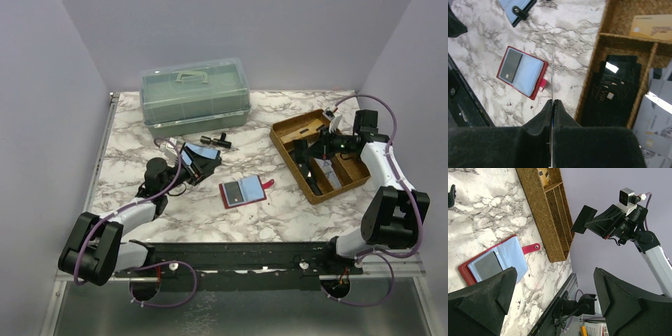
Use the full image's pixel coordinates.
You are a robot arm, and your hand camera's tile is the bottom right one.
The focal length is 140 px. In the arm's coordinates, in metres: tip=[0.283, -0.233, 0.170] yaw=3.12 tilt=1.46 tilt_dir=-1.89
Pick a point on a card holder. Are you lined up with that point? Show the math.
Card holder: pixel (507, 259)
Spot straight below the gripper: (455, 280)
Offset right in the picture ≈ 0.085 m
Offset up in the picture ≈ 0.060 m
Picture right, in the arm's axes = (cos(yaw), sin(yaw)) = (cos(3.12), sin(3.12)) = (-1.000, 0.022)
Picture up, in the arm's axes = (-sin(yaw), cos(yaw)) = (-0.022, -1.000)
Move = offset right × picture right + offset up × picture up = 0.085 × (-1.000, 0.022) + 0.060 × (-0.022, -1.000) = (-0.086, -0.058) m
New position = tip + move = (0.283, -0.233) + (-0.086, -0.058) = (0.197, -0.291) m
Distance to move = √((-0.086)² + (-0.058)²) = 0.104 m
Lined up (within 0.02 m)? 0.104 ≥ 0.02, so no
